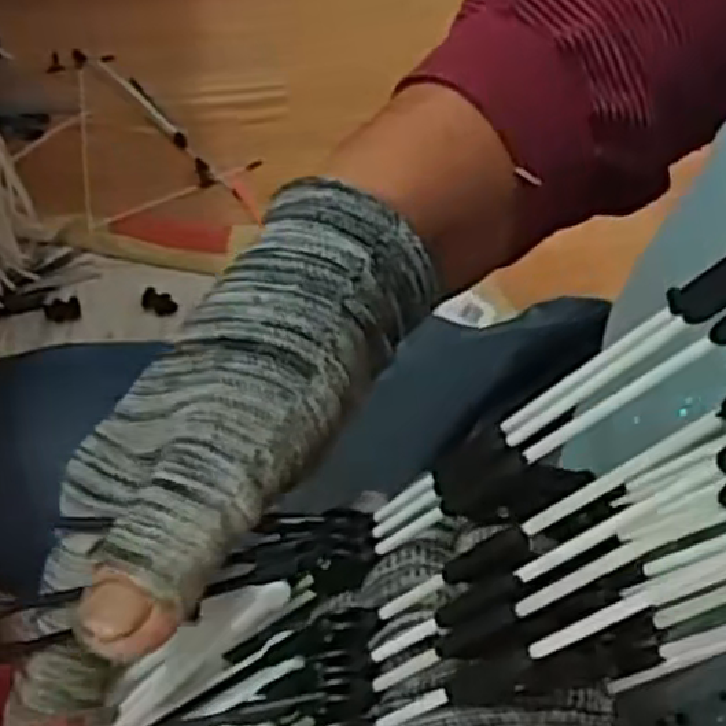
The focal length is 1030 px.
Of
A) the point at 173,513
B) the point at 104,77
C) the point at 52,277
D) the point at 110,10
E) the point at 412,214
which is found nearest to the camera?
the point at 173,513

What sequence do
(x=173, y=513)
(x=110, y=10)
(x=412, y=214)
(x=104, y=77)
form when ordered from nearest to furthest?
(x=173, y=513)
(x=412, y=214)
(x=104, y=77)
(x=110, y=10)

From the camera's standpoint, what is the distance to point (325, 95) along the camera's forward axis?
1.33 metres

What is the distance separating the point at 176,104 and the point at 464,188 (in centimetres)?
111.9

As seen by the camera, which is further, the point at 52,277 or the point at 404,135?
the point at 52,277

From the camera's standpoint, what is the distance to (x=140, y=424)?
0.792ft

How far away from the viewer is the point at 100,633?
202 mm

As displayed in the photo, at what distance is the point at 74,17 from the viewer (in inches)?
60.50

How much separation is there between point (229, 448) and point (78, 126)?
3.877 ft

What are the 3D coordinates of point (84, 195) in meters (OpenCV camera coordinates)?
(-0.343, -0.204, 1.265)

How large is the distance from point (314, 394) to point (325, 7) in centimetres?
126.4

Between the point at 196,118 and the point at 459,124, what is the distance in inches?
42.98

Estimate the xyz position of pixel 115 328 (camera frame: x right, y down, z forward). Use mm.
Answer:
(-289, -40, 1187)

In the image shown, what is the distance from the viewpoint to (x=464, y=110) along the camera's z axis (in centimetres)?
28.5

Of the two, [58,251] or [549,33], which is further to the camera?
[58,251]

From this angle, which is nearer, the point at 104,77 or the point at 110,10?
the point at 104,77

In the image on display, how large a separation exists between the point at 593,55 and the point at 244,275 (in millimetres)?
113

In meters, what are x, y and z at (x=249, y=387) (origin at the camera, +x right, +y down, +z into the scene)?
(-0.026, 0.006, 0.232)

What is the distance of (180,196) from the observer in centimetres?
124.7

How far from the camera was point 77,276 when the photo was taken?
46.70 inches

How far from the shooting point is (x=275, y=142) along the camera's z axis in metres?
1.29

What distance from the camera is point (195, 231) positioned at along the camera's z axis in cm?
123.1

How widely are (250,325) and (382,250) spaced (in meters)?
0.04
